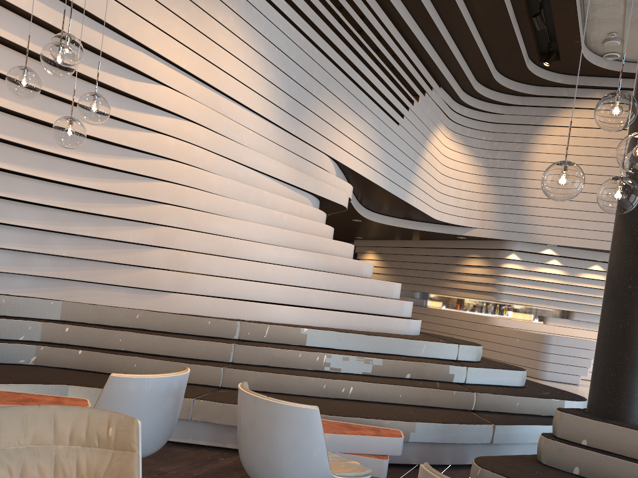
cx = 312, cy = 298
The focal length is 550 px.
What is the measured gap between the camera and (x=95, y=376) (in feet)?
13.9

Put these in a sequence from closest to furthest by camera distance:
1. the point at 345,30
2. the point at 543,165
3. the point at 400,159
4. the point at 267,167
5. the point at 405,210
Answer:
the point at 267,167 → the point at 345,30 → the point at 400,159 → the point at 405,210 → the point at 543,165

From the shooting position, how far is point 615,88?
10476 millimetres

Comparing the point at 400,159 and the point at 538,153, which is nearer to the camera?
the point at 400,159

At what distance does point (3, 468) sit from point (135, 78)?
3193mm

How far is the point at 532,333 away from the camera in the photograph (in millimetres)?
11186

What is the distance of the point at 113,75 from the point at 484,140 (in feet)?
29.4

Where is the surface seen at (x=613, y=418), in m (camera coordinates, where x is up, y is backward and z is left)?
(-0.75, -3.43, -1.88)

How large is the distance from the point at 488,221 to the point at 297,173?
6.44 m

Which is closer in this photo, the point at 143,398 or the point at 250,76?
the point at 143,398

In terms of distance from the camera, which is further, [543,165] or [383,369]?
[543,165]

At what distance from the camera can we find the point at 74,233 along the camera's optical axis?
14.0ft

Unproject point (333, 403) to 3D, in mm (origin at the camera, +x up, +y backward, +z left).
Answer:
(-847, -4417, -164)

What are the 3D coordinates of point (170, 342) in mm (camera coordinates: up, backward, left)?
(-362, -4483, 1161)

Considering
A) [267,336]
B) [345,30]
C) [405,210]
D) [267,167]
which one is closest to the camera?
[267,336]

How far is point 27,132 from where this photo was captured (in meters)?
3.75

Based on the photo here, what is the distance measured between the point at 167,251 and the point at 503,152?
28.6ft

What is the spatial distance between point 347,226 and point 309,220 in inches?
270

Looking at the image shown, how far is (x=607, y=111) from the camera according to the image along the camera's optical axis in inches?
91.8

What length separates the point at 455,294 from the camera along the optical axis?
1280 cm

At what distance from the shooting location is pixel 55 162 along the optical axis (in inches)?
157

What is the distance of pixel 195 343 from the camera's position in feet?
14.8

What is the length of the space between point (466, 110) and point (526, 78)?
3.98 ft
